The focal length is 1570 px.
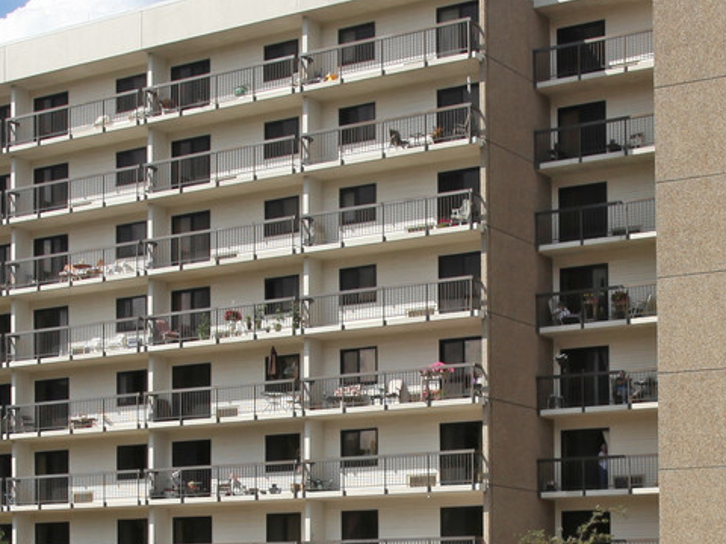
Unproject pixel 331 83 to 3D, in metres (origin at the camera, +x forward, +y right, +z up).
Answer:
(53.99, -1.00, 6.41)

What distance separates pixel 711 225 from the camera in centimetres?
4327

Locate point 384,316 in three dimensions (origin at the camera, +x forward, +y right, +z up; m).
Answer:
(52.01, 0.75, -1.46)

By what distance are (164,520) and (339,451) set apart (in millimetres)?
8033

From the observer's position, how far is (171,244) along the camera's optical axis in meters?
58.5

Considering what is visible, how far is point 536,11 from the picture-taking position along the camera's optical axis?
5280cm

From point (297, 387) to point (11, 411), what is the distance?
13718mm

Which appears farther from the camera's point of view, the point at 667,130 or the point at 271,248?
the point at 271,248

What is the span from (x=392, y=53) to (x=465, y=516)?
1561 cm

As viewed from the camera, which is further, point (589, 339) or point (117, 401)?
point (117, 401)

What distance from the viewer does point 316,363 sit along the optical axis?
54181 millimetres

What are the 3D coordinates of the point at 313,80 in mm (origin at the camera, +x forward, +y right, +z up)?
(54754, -1628, 6589)

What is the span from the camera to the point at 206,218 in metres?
58.9

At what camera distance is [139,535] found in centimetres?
5959

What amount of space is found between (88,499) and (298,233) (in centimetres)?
1350

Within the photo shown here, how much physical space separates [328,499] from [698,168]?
1739 cm

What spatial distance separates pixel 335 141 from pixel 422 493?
13.0 metres

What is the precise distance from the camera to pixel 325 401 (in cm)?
5334

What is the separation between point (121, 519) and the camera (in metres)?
59.9

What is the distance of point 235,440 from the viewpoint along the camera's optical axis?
186 feet

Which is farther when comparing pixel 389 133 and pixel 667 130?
pixel 389 133
